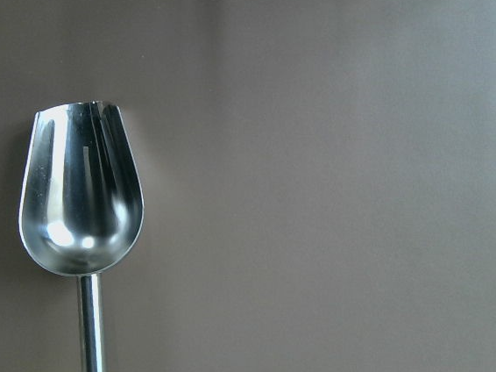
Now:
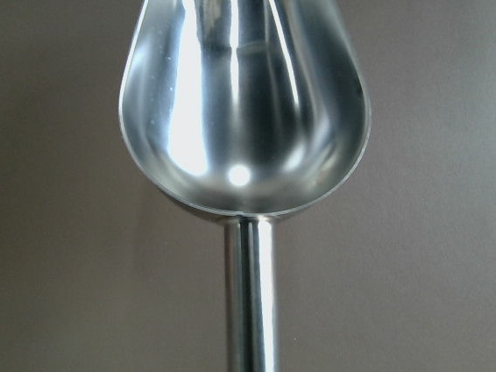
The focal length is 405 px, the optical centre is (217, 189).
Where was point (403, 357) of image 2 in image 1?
[176, 314]
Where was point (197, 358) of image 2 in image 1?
[25, 325]
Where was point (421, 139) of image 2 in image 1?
[187, 149]
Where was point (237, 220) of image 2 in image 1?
moved
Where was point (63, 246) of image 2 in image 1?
out of view
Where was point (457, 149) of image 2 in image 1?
[216, 155]
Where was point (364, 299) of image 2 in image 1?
[145, 275]
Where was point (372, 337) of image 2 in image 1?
[152, 302]
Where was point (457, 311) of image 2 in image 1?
[216, 279]
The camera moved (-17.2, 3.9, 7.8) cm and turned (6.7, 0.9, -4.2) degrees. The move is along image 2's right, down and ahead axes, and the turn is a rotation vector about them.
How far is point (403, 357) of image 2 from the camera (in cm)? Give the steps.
Same point in image 1: (176, 314)
Lens distortion: small
With the camera's turn undone = (176, 314) rotated by (-6.7, -0.9, 4.2) degrees = (156, 365)
Parallax in x = 156 - 403 = -247 px
Pixels from centre = 156 - 217 = -61 px
Depth = (focal length × move right - pixels from centre × move ahead) / parallax = (405 × (-17.2) - (-61) × 7.8) / (-247) = (-6966 - (-475.8)) / (-247) = -6490.2 / (-247) = 26.3 cm
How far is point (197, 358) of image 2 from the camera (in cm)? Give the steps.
Same point in image 1: (25, 325)
Lens distortion: small
With the camera's turn undone = (25, 325) rotated by (-6.7, -0.9, 4.2) degrees = (-4, 366)
Parallax in x = -4 - 197 = -201 px
Pixels from centre = -4 - 217 = -221 px
Depth = (focal length × move right - pixels from centre × move ahead) / parallax = (405 × (-17.2) - (-221) × 7.8) / (-201) = (-6966 - (-1723.8)) / (-201) = -5242.2 / (-201) = 26.1 cm
